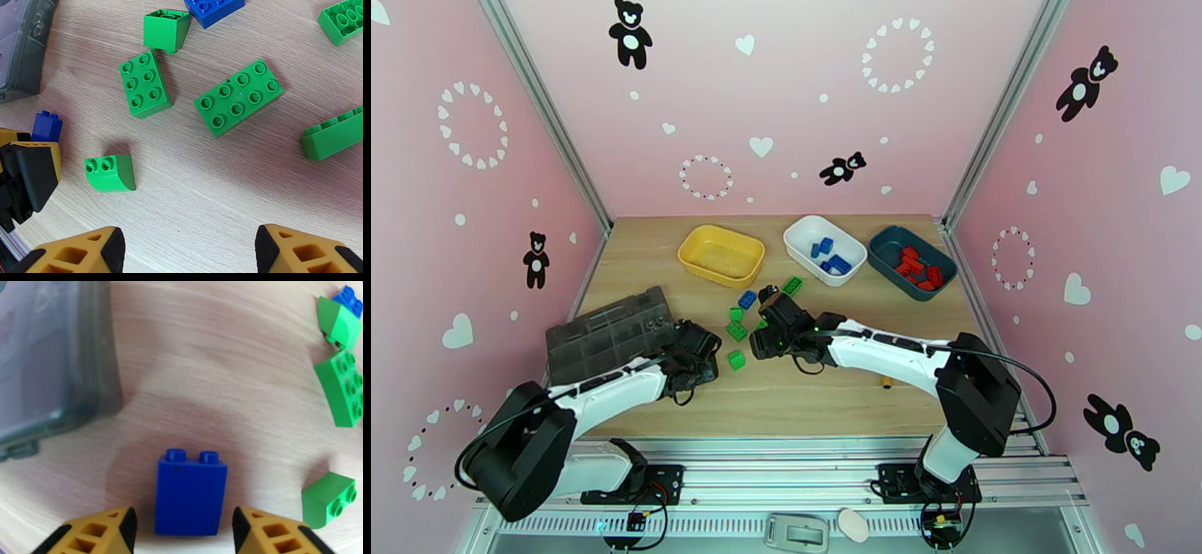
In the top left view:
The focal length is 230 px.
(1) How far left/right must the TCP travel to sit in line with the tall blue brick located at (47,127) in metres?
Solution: Left by 0.144 m
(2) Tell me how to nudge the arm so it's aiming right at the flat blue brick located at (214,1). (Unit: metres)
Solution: Right by 0.022 m, up by 0.097 m
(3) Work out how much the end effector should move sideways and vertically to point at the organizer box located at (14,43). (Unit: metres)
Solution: Left by 0.191 m, up by 0.078 m
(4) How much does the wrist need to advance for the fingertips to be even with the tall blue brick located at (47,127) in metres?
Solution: About 0.123 m
